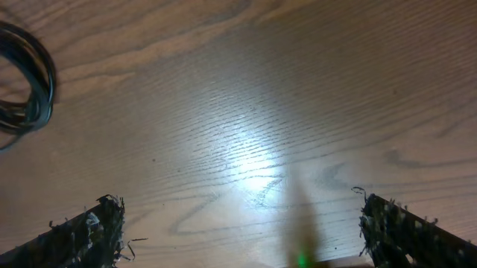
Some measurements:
Operator: How far is the fingertip position from the black coil? (in cm)
Robot: about 32.7 cm
